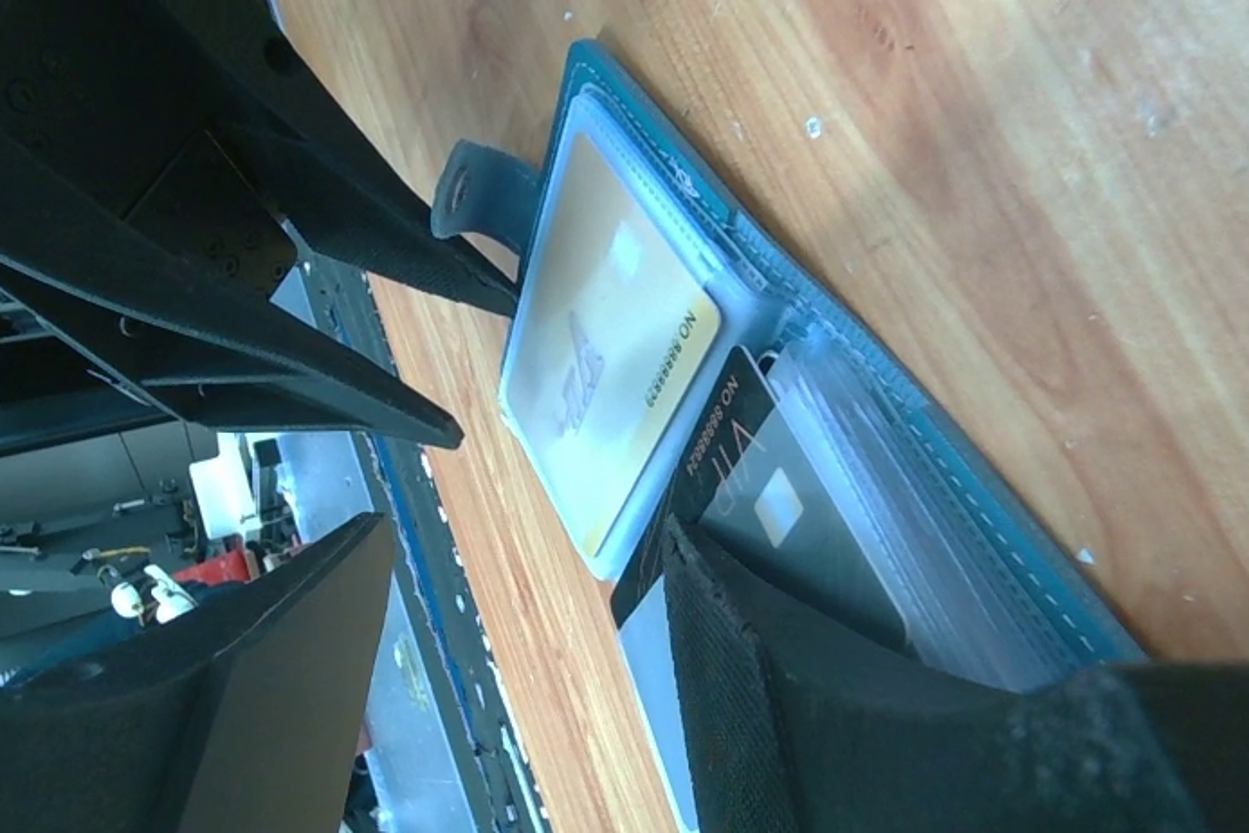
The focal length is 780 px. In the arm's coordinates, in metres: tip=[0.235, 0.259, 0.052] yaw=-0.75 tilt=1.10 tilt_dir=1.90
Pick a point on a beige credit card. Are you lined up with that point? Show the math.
Beige credit card: at (619, 325)
Spot straight below the gripper: (640, 494)
Gap right in the picture ~ -0.009 m
Gap up in the picture ~ 0.034 m
Picture right, in the arm's axes = (cos(yaw), sin(yaw)) = (cos(-0.75), sin(-0.75)) = (0.732, -0.682)
Picture up, in the arm's axes = (-sin(yaw), cos(yaw)) = (0.682, 0.732)
Move = gap right * picture right + gap up * picture up = -0.009 * (0.732, -0.682) + 0.034 * (0.682, 0.732) = (0.017, 0.031) m
Goal = tip + move = (0.235, 0.259) + (0.017, 0.031) = (0.252, 0.290) m
Distance to move = sqrt(0.017**2 + 0.031**2) = 0.035 m
Lined up (within 0.02 m)? 0.035 >= 0.02, so no
